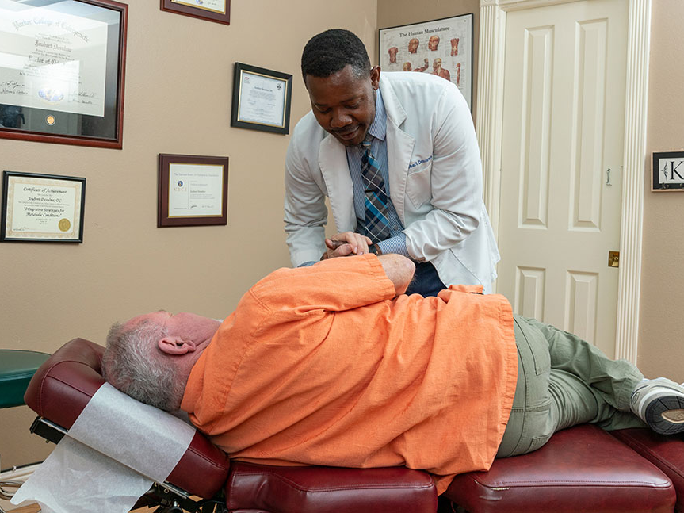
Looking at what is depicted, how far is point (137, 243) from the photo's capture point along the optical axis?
9.11 ft

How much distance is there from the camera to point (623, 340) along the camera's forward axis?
2.94 m

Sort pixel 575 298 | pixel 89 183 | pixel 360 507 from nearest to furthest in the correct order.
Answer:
1. pixel 360 507
2. pixel 89 183
3. pixel 575 298

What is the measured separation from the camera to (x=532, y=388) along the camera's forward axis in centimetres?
151

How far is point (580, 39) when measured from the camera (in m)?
3.09

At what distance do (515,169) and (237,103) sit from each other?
1.40 meters

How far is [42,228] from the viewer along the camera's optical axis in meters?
2.52

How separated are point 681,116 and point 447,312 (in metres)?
1.90

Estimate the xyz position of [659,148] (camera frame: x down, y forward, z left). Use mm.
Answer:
(-473, 2826, -1395)

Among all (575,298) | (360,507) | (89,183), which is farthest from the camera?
(575,298)

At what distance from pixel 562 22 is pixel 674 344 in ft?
5.23

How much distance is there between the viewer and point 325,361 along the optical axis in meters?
1.41

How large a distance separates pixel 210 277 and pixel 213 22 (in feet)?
3.69

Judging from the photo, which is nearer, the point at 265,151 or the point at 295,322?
the point at 295,322

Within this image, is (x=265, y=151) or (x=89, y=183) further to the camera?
(x=265, y=151)

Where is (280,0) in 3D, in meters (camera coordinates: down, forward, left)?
(-1.24, 3.24, 0.29)

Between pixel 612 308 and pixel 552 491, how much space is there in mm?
1841

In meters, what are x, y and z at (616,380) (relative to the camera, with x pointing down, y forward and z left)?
(0.31, 1.63, -0.69)

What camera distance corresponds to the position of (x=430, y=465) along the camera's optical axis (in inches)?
56.6

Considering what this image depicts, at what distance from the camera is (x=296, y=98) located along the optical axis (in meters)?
3.33

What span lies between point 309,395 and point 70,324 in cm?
154

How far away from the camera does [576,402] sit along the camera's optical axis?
5.48 ft

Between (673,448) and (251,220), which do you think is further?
(251,220)
